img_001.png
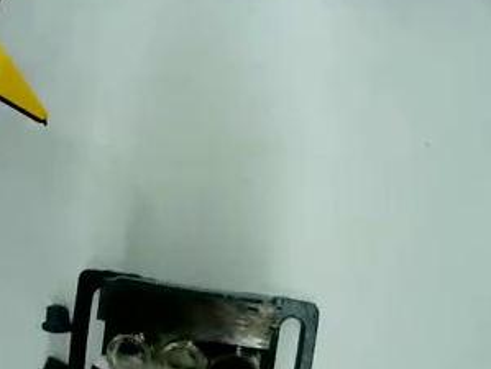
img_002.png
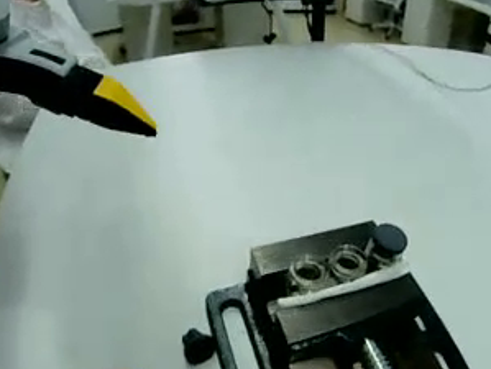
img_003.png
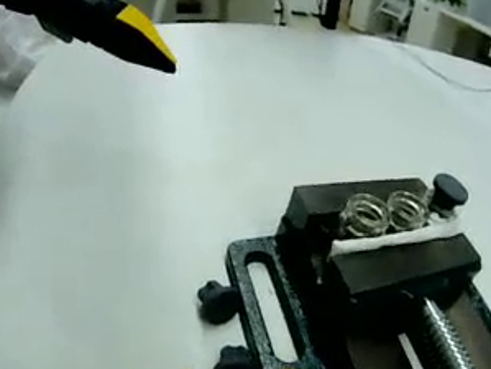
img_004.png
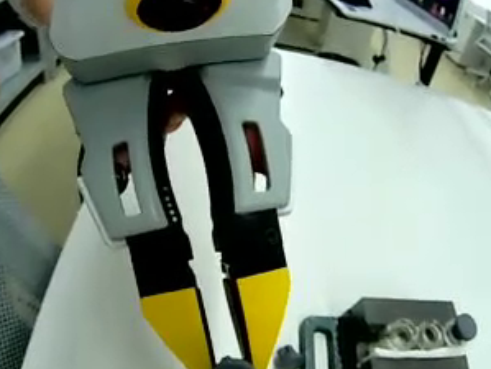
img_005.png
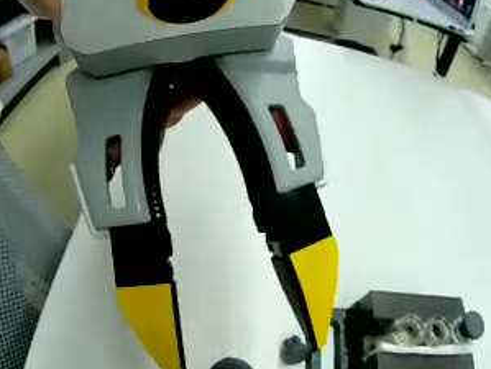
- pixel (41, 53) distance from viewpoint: 168 cm.
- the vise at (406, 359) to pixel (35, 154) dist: 160 cm.
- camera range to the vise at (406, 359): 17 cm.
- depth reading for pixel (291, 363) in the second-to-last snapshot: 20 cm.
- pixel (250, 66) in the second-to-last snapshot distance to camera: 13 cm.
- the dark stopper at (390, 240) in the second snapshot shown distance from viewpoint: 16 cm.
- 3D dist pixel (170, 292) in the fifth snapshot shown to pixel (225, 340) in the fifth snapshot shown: 11 cm.
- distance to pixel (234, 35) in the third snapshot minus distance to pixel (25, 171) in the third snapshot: 31 cm.
